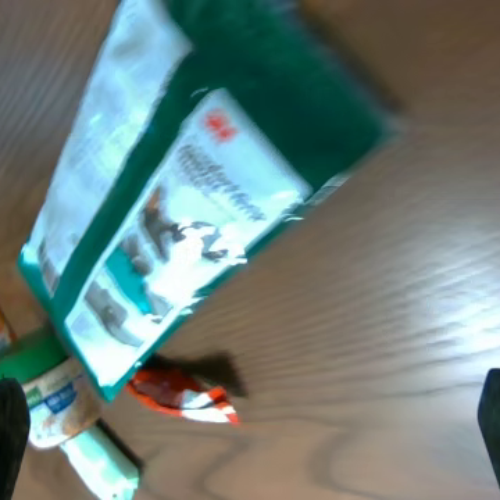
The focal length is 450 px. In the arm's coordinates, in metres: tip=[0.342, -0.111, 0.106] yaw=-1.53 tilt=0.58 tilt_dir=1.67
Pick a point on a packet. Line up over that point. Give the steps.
Packet: at (225, 127)
Where the gripper would land: (404, 225)
Error right in the picture ~ -0.079 m
Error up in the picture ~ 0.032 m
Picture right, in the arm's axes = (cos(yaw), sin(yaw)) = (cos(-1.53), sin(-1.53)) = (0.041, -0.999)
Picture up, in the arm's axes = (-sin(yaw), cos(yaw)) = (0.999, 0.041)
Move = error right * picture right + error up * picture up = -0.079 * (0.041, -0.999) + 0.032 * (0.999, 0.041) = (0.029, 0.080) m
New position = tip + move = (0.342, -0.111) + (0.029, 0.080) = (0.371, -0.031) m
Length of the move = sqrt(0.029**2 + 0.080**2) = 0.085 m
Lined up before the move (within 0.02 m)? 0.085 >= 0.02, so no
